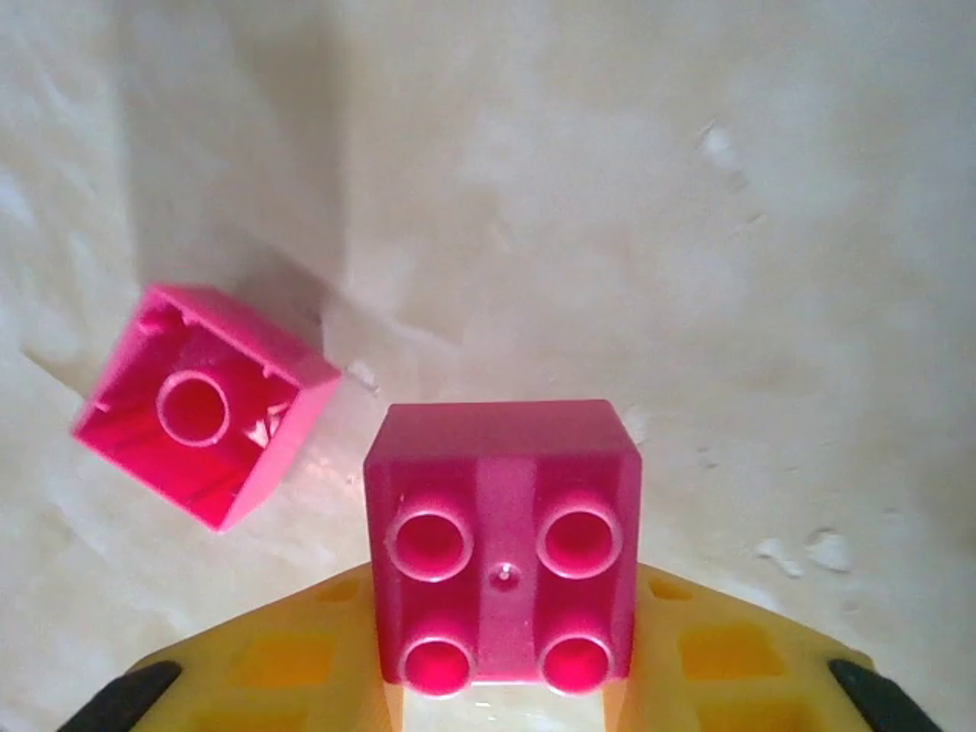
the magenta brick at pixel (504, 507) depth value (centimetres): 6.6
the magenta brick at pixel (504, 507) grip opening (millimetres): 30
